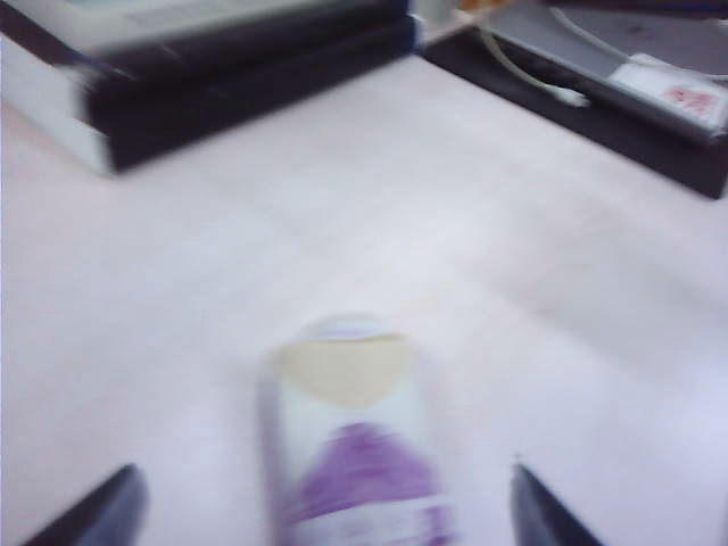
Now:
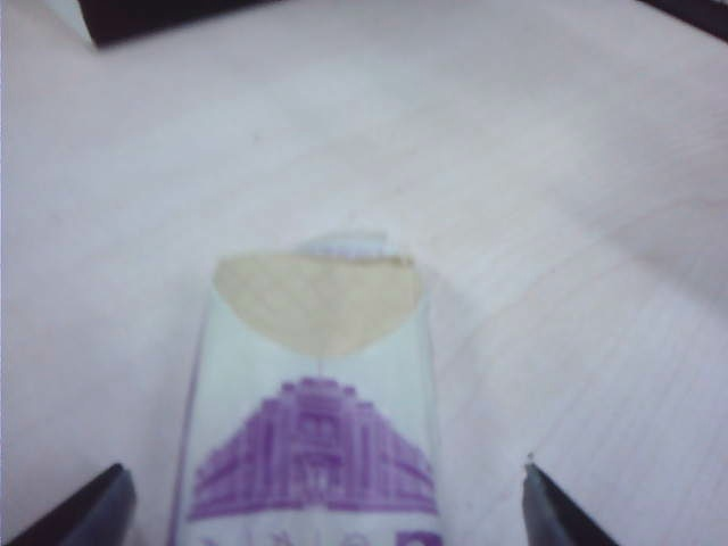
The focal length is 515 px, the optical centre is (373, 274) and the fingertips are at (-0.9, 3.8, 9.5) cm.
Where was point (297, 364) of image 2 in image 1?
[342, 413]
